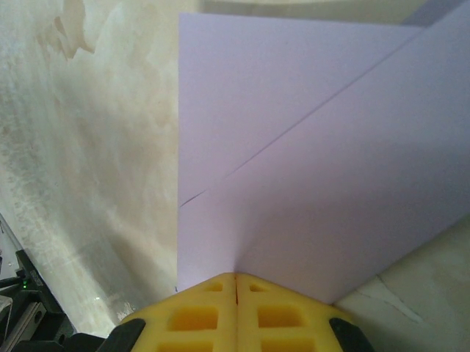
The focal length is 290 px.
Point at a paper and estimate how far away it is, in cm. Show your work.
Pixel: (358, 185)
Edge pixels: (305, 119), (403, 254)
Size in the image = sqrt((403 - 305)^2 + (254 - 119)^2) = 167 px
Real size ≈ 3.4 cm
Depth = focal length * real size / size in the image = 290 * 3.4 / 167 = 5.9 cm
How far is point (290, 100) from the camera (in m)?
0.06
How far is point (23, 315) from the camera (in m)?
0.15
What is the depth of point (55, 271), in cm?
31.2
